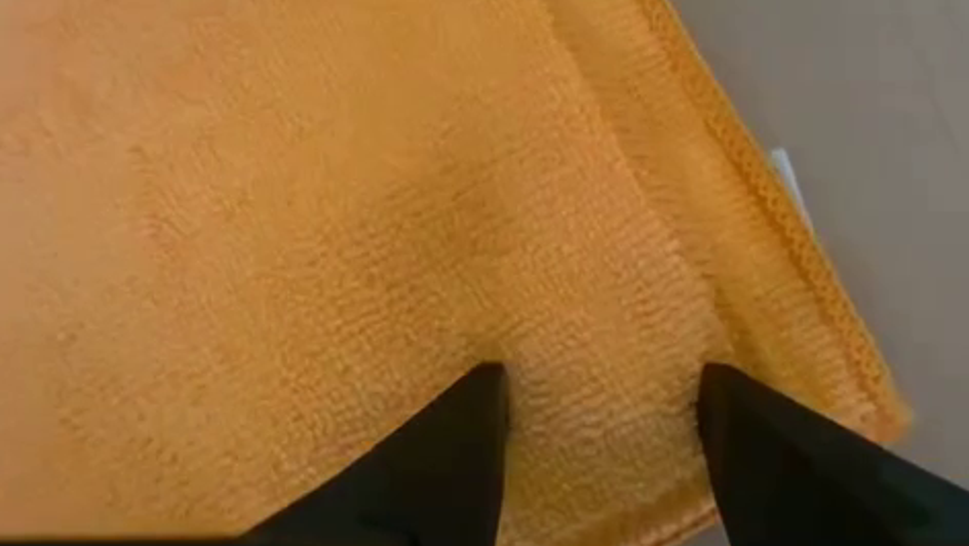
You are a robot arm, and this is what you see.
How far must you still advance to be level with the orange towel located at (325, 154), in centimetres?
About 2.1 centimetres along the axis.
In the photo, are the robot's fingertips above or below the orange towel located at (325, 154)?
In the photo, the robot's fingertips are below the orange towel located at (325, 154).
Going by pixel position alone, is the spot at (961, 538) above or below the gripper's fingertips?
The spot at (961, 538) appears below the gripper's fingertips in the 2D image.
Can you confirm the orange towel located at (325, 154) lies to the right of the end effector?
Nope.
